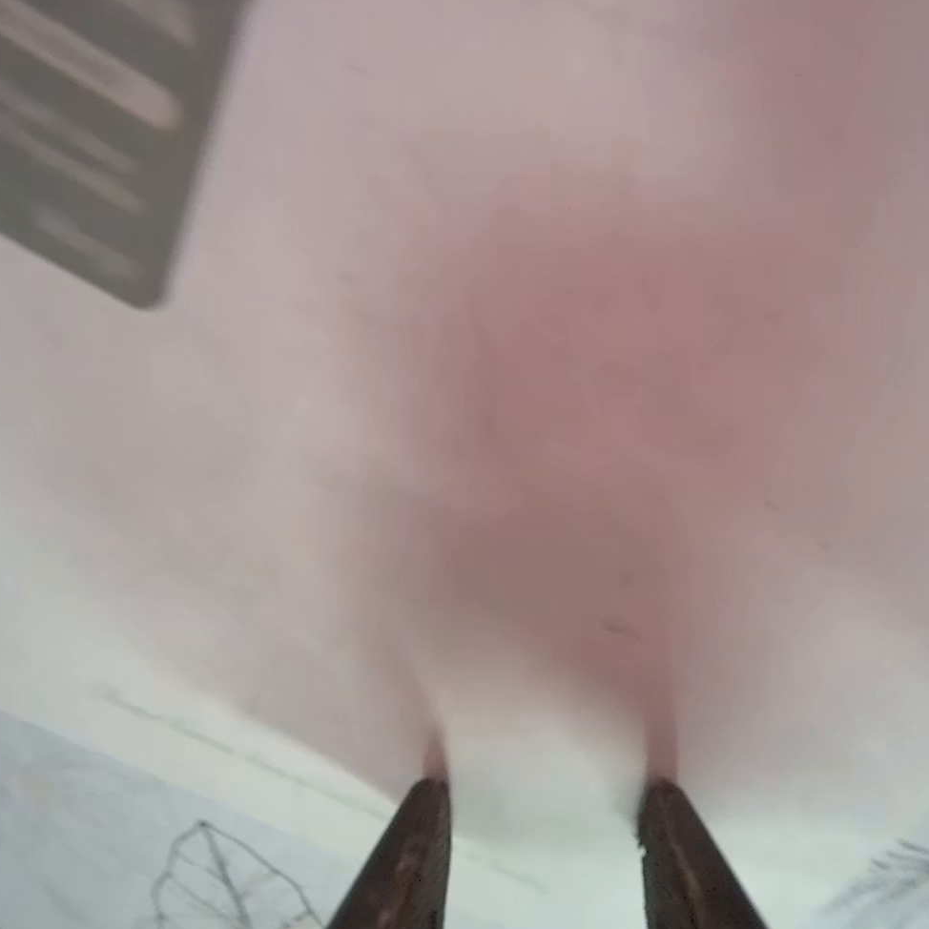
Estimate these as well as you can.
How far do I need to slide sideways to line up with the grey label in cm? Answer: Left by 4.5 centimetres
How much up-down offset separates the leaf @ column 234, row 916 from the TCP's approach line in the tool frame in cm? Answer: Down by 3.0 centimetres
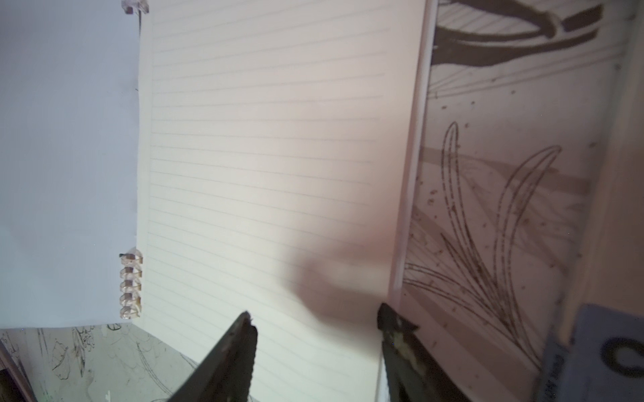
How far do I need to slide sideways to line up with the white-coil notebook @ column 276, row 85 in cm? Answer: Left by 2.1 centimetres
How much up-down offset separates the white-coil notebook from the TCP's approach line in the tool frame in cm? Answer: Up by 8.4 centimetres
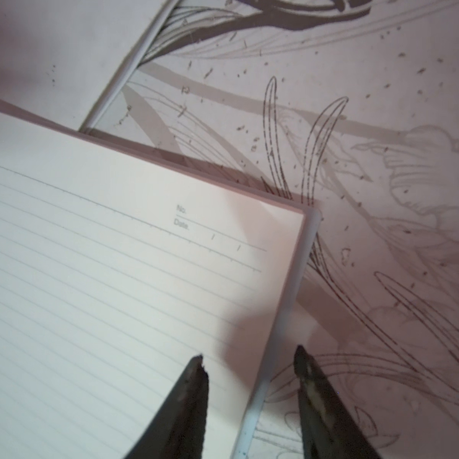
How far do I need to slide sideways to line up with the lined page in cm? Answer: Left by 6.1 centimetres
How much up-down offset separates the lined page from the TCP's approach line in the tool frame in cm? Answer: Up by 1.9 centimetres
